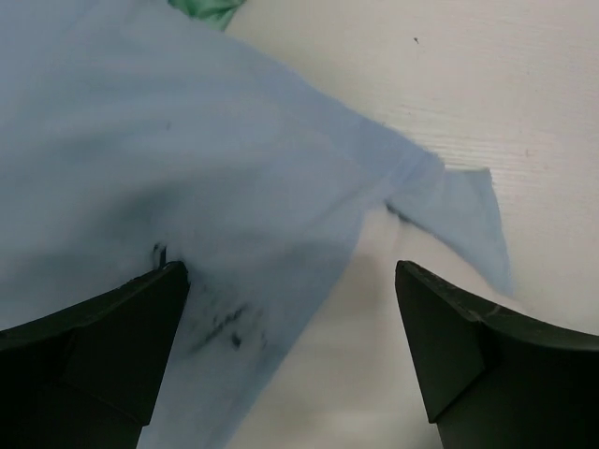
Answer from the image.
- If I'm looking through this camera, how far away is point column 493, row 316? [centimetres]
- 8.7 centimetres.
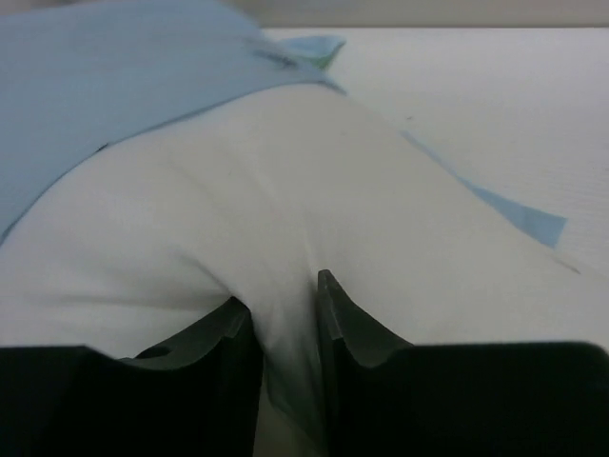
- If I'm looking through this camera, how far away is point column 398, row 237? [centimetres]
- 22.9 centimetres.
